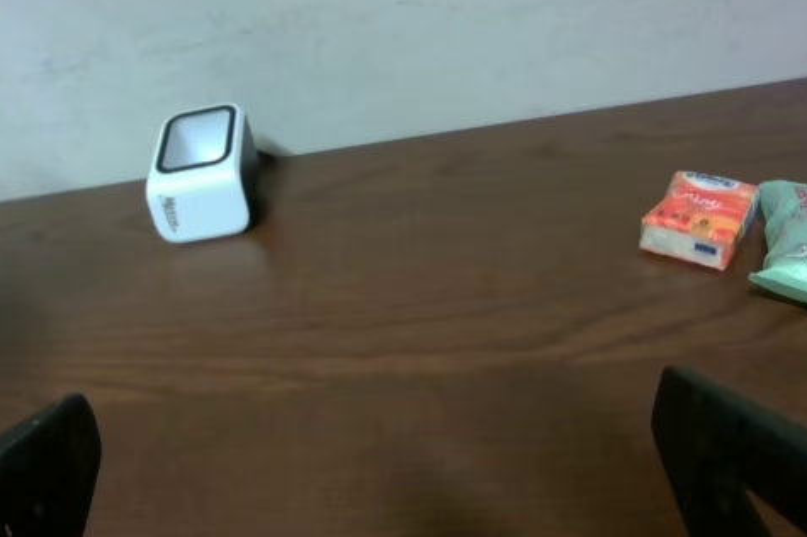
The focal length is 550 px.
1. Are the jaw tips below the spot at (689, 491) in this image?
no
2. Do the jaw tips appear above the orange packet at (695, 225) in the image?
no
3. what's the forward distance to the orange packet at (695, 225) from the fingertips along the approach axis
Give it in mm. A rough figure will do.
251
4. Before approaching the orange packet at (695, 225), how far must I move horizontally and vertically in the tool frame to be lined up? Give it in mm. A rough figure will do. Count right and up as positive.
214, -73
